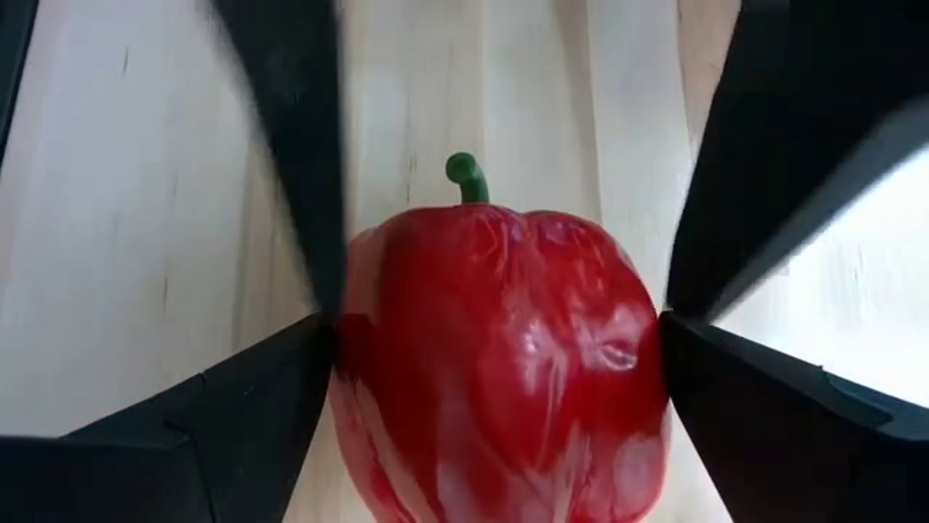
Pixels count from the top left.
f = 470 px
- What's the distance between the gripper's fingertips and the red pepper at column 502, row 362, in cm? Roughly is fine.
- About 3 cm.
